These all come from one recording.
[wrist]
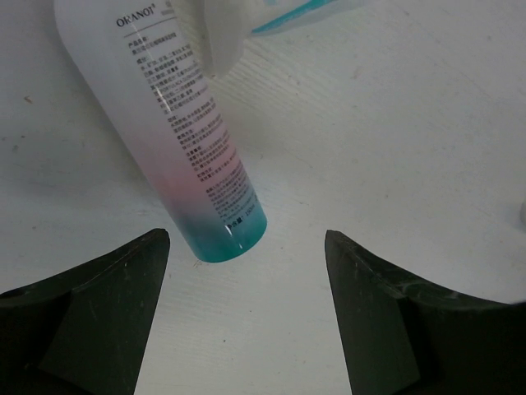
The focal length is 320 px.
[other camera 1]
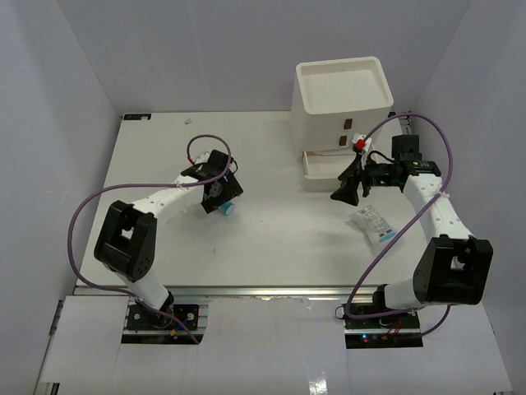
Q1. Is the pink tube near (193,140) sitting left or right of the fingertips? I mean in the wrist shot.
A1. left

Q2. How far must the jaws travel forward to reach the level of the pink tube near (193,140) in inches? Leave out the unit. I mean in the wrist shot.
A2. 0.9

